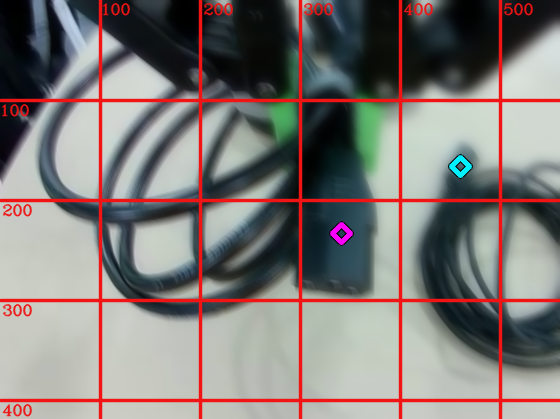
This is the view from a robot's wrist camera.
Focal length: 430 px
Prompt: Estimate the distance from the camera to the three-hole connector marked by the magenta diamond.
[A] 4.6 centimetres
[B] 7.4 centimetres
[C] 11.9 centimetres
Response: C

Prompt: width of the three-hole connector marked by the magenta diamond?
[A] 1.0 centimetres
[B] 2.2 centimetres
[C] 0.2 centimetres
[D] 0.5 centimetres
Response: B

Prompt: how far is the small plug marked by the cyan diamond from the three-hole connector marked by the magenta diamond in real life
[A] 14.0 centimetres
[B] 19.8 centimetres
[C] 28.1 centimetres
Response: B

